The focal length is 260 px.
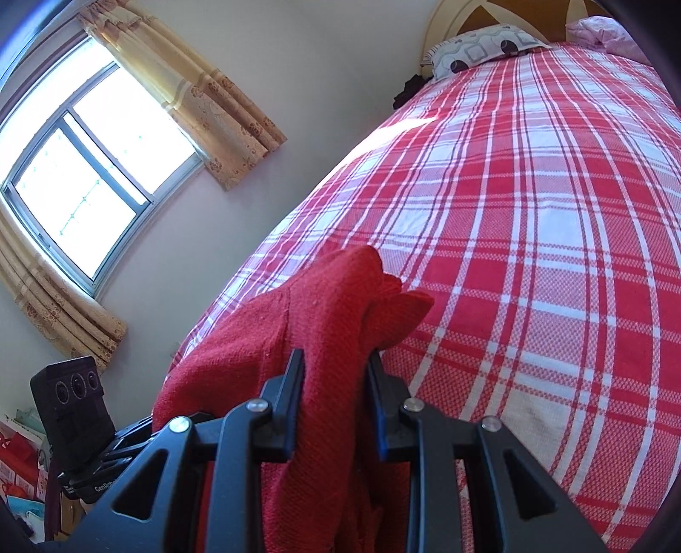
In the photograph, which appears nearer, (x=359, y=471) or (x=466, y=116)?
(x=359, y=471)

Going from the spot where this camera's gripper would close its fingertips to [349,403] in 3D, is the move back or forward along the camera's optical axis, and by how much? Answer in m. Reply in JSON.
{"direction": "back", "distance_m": 0.036}

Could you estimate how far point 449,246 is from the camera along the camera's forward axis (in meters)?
0.218

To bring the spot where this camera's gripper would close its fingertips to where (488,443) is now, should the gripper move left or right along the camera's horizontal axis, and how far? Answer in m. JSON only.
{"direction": "right", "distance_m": 0.046}

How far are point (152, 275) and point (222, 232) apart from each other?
16.21 inches

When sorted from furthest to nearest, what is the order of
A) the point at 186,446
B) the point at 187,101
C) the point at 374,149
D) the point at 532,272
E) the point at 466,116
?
1. the point at 187,101
2. the point at 374,149
3. the point at 466,116
4. the point at 532,272
5. the point at 186,446

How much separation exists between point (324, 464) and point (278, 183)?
1405 millimetres

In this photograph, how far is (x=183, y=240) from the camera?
108.9 cm

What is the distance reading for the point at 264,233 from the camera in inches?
51.80

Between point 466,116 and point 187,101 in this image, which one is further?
point 187,101

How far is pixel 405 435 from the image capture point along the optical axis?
71mm

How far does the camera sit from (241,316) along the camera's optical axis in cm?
19.5

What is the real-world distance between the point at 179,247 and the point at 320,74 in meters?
1.386

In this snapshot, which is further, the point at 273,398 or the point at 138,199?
the point at 138,199

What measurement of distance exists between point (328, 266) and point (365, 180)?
322mm

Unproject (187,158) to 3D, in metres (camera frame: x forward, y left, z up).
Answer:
(1.070, 0.749, 0.684)

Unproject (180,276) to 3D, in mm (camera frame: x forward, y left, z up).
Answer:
(1100, 733, 70)

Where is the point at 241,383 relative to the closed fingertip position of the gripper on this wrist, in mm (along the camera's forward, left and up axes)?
(22, 59, -23)

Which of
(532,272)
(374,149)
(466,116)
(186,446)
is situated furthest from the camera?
(374,149)

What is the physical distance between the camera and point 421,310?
13.3 cm

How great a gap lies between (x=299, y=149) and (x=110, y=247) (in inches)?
45.33

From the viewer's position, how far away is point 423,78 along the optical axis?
114.1 cm

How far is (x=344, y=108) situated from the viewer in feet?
4.655

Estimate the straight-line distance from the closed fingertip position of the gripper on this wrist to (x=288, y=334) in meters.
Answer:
0.032

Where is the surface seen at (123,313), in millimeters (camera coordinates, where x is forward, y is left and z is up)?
(945, 997, -109)

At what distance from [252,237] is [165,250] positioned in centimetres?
45.2

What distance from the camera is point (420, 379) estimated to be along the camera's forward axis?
6.26 inches
